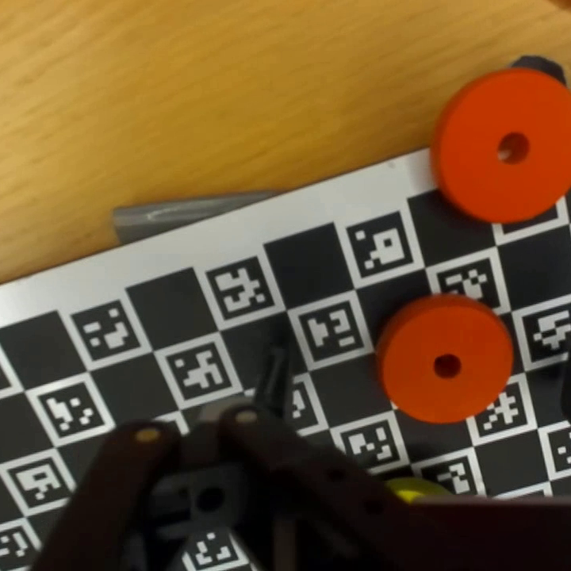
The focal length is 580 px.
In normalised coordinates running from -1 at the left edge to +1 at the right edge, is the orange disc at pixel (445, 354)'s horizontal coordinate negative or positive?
positive
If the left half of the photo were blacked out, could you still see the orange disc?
yes
